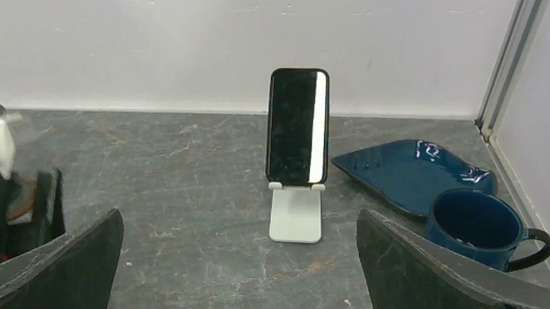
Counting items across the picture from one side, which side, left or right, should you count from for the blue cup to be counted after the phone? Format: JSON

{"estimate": "left"}

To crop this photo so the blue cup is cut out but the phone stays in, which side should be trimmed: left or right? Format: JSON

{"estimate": "right"}

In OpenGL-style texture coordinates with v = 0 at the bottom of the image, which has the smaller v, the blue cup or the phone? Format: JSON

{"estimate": "the blue cup"}

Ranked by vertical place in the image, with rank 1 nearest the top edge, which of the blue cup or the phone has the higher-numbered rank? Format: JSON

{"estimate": "the blue cup"}

